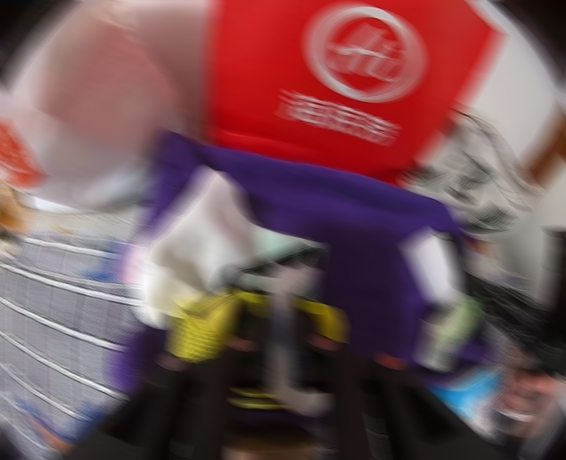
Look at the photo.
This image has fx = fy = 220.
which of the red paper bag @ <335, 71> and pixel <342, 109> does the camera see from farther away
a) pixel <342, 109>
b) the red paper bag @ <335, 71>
a) pixel <342, 109>
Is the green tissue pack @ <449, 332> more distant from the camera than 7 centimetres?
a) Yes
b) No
a) Yes
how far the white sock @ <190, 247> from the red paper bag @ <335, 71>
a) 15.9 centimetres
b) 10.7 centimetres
a) 15.9 centimetres
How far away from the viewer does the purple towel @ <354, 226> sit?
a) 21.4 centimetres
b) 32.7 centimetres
a) 21.4 centimetres
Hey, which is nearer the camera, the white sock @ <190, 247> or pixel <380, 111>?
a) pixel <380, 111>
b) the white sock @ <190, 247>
b) the white sock @ <190, 247>
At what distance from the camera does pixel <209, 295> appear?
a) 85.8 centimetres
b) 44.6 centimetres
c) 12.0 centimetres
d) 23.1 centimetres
c) 12.0 centimetres
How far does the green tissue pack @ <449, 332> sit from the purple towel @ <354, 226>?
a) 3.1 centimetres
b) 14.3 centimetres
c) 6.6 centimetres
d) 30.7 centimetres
b) 14.3 centimetres
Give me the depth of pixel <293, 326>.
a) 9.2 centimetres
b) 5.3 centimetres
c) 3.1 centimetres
a) 9.2 centimetres
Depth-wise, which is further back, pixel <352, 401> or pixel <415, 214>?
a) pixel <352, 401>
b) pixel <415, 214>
b) pixel <415, 214>
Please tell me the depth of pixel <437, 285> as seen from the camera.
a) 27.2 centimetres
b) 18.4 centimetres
b) 18.4 centimetres
